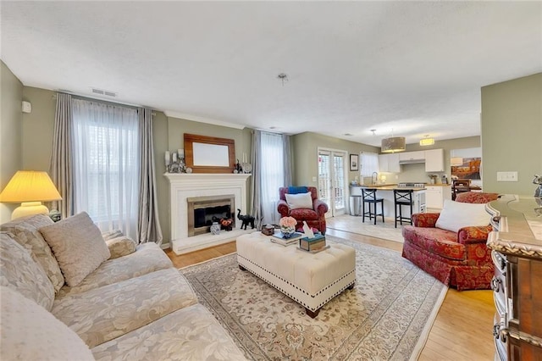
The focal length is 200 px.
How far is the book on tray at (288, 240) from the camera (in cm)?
228.3
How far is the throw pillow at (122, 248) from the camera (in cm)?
190.0
